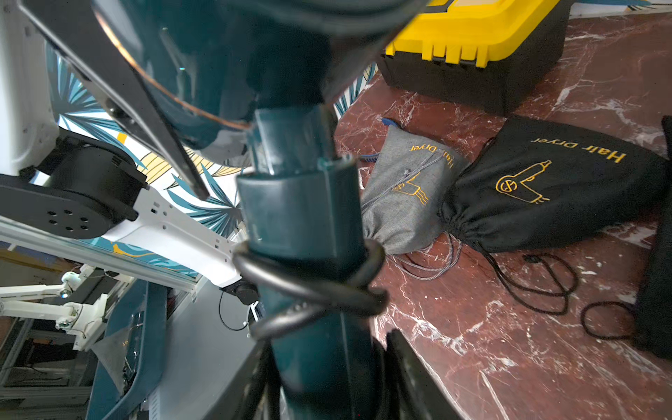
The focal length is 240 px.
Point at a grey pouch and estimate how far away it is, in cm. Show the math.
Position in the image: (418, 168)
Endpoints: (387, 253), (430, 140)
Size in pixels = sqrt((430 - 387)^2 + (253 - 140)^2) = 121 px
Actual size: about 19.8 cm
Depth = focal length * actual size / size in pixels = 240 * 19.8 / 121 = 39.3 cm
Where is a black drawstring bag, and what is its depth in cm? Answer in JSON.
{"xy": [554, 181], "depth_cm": 29.2}
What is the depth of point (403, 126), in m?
0.561
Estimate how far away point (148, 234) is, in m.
0.305
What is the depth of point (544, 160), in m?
0.299
